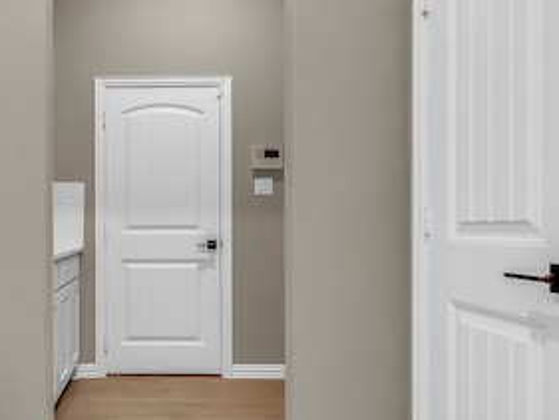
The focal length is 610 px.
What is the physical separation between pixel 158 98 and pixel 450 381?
9.03ft

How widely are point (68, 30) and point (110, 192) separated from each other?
112cm

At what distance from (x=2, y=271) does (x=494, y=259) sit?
60.0 inches

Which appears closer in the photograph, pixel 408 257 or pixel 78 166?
pixel 408 257

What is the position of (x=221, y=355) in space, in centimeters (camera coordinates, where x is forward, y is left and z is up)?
(406, 40, -97)

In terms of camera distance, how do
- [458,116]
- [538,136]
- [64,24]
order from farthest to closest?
[64,24], [458,116], [538,136]

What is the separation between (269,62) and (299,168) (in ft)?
7.14

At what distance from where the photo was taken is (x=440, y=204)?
2.03 meters

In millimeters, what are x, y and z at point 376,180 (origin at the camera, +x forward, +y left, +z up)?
(2220, -315, 102)

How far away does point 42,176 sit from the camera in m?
2.02

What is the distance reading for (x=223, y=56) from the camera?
4.10m

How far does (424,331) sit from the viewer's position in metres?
2.13

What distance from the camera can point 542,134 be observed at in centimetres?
156

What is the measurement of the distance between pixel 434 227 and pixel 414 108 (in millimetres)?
403

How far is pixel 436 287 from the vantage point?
2.07 m

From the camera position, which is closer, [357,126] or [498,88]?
[498,88]

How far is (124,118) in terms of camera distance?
3986mm

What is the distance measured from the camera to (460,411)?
1.90m

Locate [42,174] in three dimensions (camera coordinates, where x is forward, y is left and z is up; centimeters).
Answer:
(202, 83, 13)

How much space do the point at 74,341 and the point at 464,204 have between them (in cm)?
268

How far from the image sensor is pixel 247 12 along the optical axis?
414cm

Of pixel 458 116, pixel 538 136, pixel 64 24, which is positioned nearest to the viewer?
pixel 538 136

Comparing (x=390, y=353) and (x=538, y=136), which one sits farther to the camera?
(x=390, y=353)
